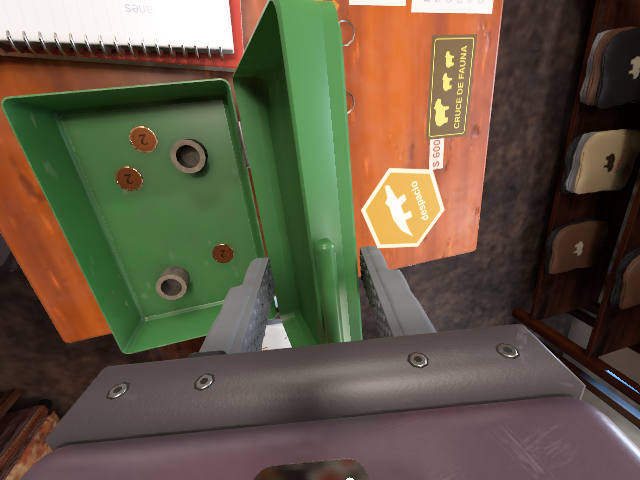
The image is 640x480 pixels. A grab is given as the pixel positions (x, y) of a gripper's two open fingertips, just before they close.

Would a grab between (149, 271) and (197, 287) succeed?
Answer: Yes

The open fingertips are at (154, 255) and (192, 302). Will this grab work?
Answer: Yes

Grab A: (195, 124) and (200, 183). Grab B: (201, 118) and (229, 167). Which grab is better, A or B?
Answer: A

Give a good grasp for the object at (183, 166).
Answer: [[175, 129], [206, 178]]

